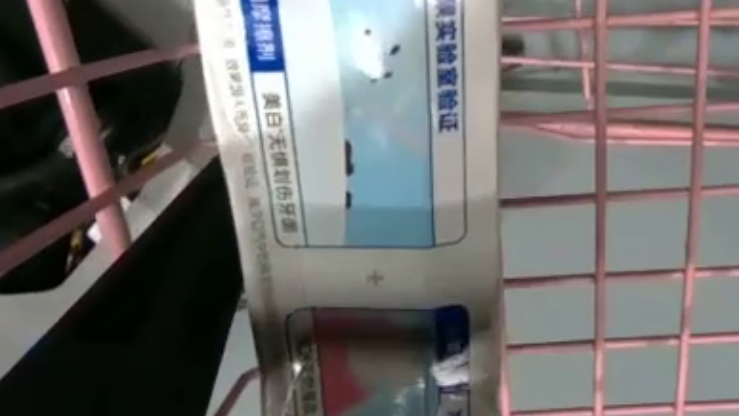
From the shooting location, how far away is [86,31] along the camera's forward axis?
583 millimetres

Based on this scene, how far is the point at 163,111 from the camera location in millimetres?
597

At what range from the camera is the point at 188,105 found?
0.597m

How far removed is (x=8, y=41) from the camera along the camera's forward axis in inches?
23.82

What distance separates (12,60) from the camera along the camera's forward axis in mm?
611

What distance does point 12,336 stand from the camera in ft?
2.405
